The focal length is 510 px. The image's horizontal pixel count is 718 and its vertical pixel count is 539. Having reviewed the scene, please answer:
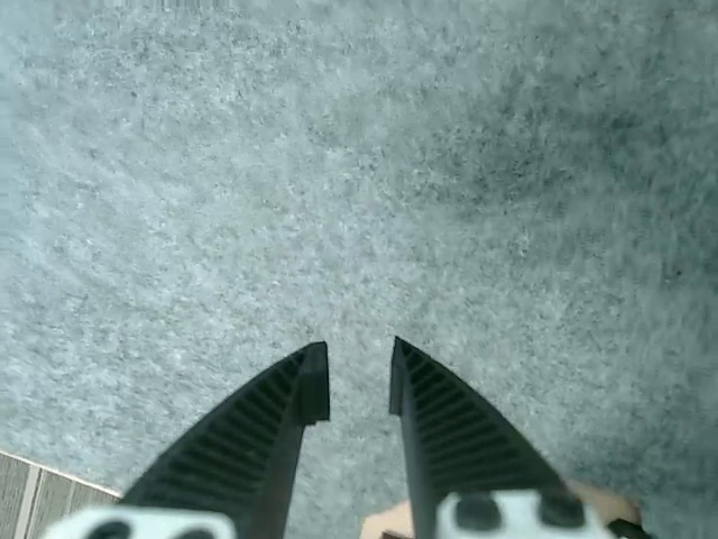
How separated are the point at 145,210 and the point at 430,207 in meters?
0.121

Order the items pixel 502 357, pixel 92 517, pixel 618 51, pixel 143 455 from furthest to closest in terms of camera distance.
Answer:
pixel 143 455 > pixel 502 357 > pixel 618 51 > pixel 92 517

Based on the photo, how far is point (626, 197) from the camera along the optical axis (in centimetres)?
20.0

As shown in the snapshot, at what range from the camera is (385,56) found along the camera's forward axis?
19.6 cm

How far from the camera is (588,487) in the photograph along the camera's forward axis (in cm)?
23.0

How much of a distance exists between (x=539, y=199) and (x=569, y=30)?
0.204 feet

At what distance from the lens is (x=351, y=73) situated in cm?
19.8

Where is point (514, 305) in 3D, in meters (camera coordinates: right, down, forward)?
(0.067, 0.015, 0.214)

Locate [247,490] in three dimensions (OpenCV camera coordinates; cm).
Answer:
(-1.8, 3.6, 8.4)

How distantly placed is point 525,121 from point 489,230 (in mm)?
44

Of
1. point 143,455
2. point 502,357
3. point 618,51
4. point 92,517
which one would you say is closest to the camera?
point 92,517

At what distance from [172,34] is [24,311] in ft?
0.465

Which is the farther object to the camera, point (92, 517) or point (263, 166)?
point (263, 166)

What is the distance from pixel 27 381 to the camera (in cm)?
24.2

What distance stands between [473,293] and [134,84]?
164 millimetres

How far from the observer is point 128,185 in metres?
0.216

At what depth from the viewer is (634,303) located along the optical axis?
0.210 metres

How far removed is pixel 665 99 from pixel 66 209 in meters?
0.247

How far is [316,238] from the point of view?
21.4 centimetres

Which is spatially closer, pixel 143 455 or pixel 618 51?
pixel 618 51

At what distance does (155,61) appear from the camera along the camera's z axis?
203 millimetres

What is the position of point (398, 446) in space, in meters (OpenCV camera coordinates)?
(0.019, 0.081, 0.235)

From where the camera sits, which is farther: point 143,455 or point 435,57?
point 143,455
